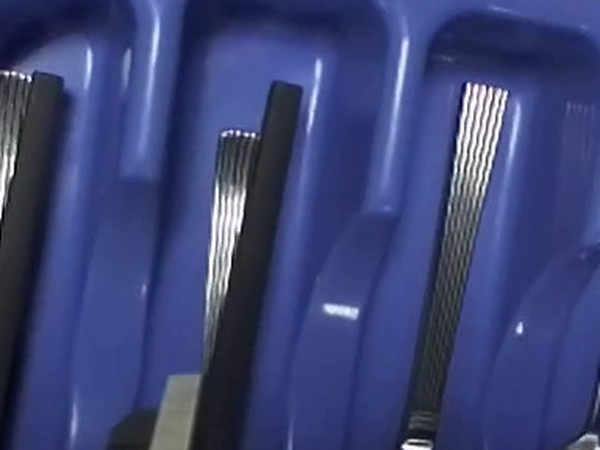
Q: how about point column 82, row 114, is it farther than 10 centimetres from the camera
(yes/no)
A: yes
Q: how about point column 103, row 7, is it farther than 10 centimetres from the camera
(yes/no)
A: yes
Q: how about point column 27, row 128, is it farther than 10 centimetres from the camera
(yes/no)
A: yes
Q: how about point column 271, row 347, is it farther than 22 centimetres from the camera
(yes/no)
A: yes
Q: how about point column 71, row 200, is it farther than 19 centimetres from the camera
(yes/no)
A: yes
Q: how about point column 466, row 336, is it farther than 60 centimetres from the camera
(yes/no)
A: no
